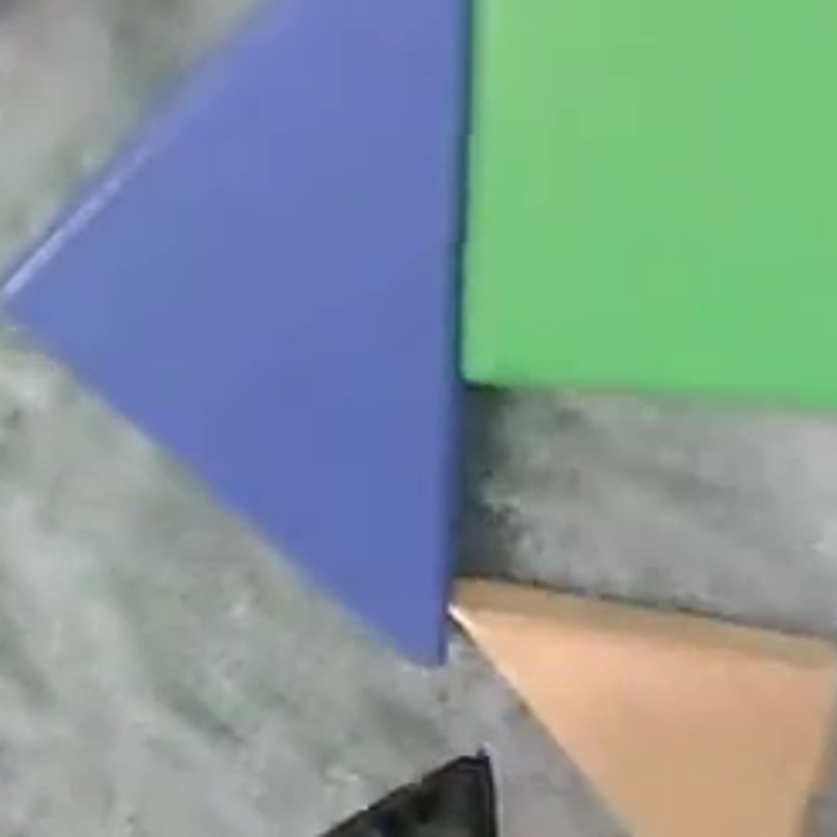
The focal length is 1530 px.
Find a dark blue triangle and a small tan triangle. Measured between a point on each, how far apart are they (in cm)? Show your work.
Dark blue triangle: pixel (295, 302), depth ≈ 11.5 cm
Small tan triangle: pixel (676, 730), depth ≈ 13.3 cm
Gap across the image ≈ 4.5 cm
Depth gap = 13.3 - 11.5 = 1.8 cm
Total distance = sqrt(gap across the image^2 + depth gap^2) = sqrt(4.5^2 + 1.8^2) = 4.8 cm
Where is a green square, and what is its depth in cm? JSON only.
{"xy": [720, 146], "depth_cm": 11.1}
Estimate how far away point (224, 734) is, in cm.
13.9
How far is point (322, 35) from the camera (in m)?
0.11
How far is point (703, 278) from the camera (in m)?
0.12
